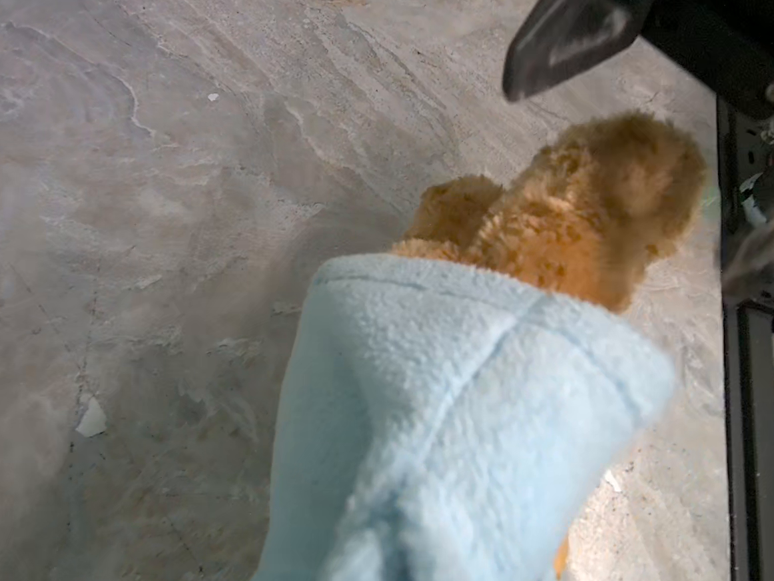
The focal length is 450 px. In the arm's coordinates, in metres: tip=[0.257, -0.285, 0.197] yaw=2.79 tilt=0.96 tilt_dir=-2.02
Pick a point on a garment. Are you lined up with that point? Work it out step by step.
Garment: at (445, 420)
Where the gripper would land if lowered straight down: (448, 537)
Offset right in the image: about -0.006 m
Offset up in the image: about 0.015 m
Image right, in the arm's axes = (cos(yaw), sin(yaw)) = (cos(2.79), sin(2.79)) = (-0.939, 0.344)
Image up, in the arm's axes = (-sin(yaw), cos(yaw)) = (-0.344, -0.939)
Move = offset right * image right + offset up * image up = -0.006 * (-0.939, 0.344) + 0.015 * (-0.344, -0.939) = (0.000, -0.016) m
New position = tip + move = (0.257, -0.285) + (0.000, -0.016) = (0.257, -0.301) m
Distance to move = sqrt(0.000^2 + (-0.016)^2) = 0.016 m
Lined up (within 0.02 m)? 0.016 < 0.02, so yes
